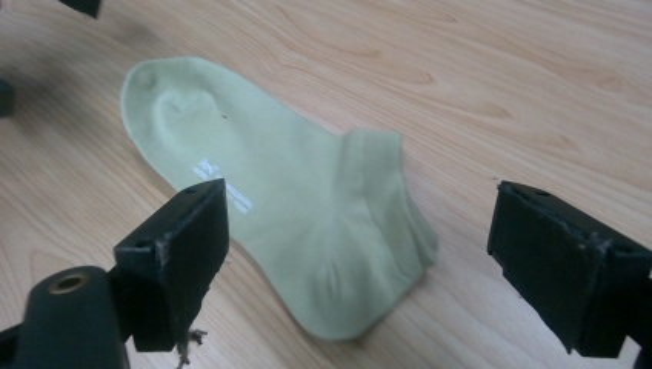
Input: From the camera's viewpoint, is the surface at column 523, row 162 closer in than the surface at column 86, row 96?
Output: Yes
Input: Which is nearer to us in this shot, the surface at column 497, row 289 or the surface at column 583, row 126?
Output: The surface at column 497, row 289
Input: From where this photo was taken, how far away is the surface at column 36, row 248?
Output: 17.0 centimetres
